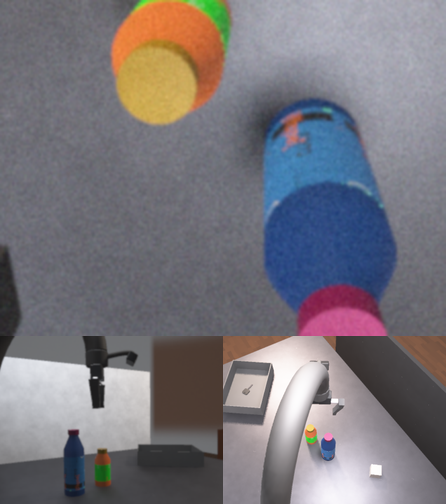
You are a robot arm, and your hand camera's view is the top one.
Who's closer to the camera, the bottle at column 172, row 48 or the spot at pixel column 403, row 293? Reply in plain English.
The bottle at column 172, row 48 is the nearer one.
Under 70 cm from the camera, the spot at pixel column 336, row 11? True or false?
True
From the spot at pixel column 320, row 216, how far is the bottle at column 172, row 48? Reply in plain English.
My estimate is 8.4 cm.
